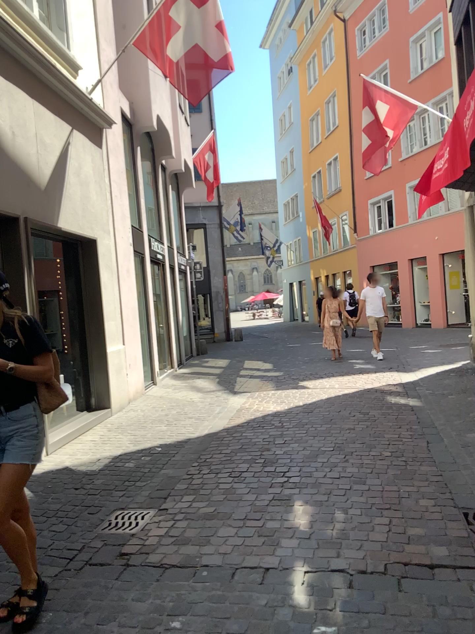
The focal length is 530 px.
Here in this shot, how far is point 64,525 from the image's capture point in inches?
138

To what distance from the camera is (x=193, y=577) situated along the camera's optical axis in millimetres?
2715

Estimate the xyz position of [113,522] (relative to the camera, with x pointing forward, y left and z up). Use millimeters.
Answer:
(3492, 829, -1378)

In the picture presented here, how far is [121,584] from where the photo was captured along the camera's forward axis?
271 centimetres

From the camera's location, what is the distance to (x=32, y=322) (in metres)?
2.58

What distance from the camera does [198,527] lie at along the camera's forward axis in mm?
3307

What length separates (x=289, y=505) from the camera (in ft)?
11.6

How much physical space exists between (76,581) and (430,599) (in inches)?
70.3

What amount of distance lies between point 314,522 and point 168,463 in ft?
6.00

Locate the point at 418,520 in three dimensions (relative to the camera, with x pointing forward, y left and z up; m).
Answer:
(3.24, -1.11, -1.26)

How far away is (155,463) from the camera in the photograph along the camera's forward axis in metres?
4.72

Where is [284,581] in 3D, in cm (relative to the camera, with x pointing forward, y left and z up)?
(258, -23, -131)

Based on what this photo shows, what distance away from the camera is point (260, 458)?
459cm

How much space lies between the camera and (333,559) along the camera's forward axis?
9.07 ft
